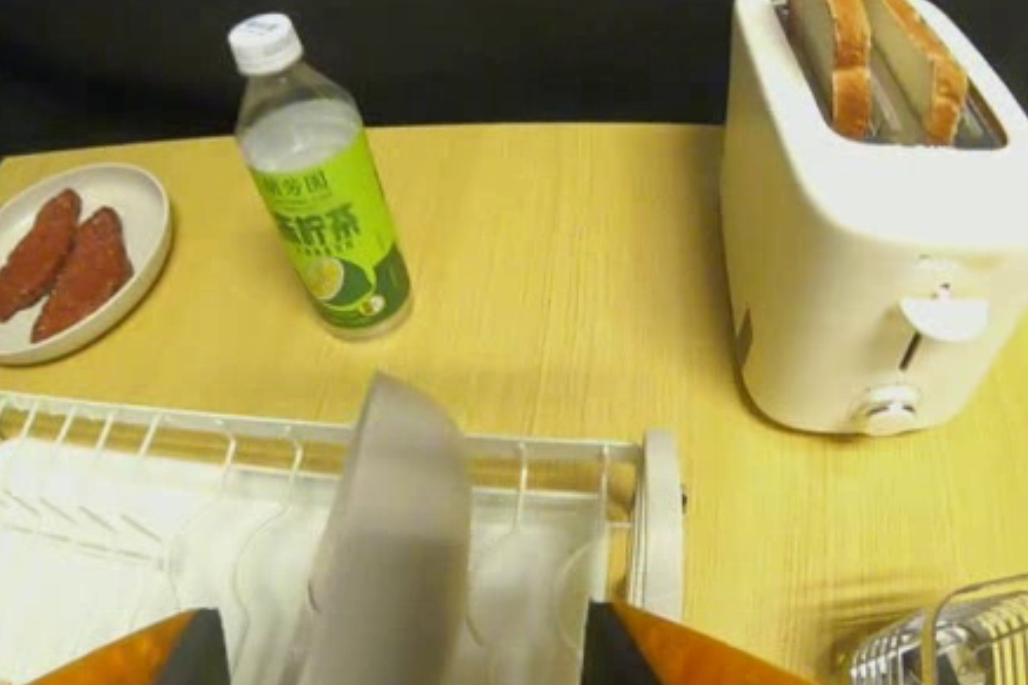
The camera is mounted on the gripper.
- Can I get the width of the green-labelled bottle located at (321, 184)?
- About 5.7 cm.
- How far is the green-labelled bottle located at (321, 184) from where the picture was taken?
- About 34.9 cm.
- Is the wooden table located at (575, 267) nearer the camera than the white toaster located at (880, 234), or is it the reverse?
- The white toaster.
